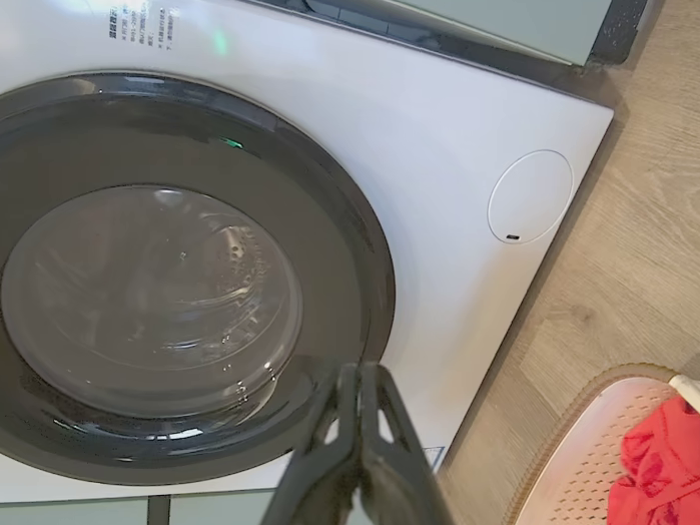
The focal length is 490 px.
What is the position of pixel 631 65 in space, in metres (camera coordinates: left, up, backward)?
(-0.328, 0.230, -0.582)

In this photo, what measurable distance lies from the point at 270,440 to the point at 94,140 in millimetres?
407

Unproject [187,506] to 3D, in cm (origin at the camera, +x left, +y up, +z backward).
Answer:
(23.7, -35.4, -69.2)

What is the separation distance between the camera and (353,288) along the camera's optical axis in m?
0.541

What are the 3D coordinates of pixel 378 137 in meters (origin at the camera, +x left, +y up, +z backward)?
(-0.027, 0.123, -0.500)

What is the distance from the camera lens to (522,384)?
686 mm

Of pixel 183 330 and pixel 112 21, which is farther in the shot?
pixel 183 330

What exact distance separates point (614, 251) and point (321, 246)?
0.342 m

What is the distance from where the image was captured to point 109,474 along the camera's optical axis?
1.898 feet

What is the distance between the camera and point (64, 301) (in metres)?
0.514

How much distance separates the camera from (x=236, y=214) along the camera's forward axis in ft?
1.650

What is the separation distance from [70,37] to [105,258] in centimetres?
20.7

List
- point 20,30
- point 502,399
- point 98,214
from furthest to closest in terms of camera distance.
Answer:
point 502,399, point 98,214, point 20,30

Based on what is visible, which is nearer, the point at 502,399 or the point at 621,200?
the point at 621,200

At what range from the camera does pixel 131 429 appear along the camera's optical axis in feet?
1.919

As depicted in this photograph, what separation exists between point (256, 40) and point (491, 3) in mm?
228

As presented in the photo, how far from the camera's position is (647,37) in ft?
1.873

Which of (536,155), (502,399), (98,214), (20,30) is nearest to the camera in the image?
(20,30)

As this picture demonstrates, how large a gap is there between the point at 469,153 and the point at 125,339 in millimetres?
434

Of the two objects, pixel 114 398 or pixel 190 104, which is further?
pixel 114 398

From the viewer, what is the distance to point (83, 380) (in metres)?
0.555

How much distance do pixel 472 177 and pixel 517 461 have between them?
1.330ft

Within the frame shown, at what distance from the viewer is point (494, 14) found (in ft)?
1.608
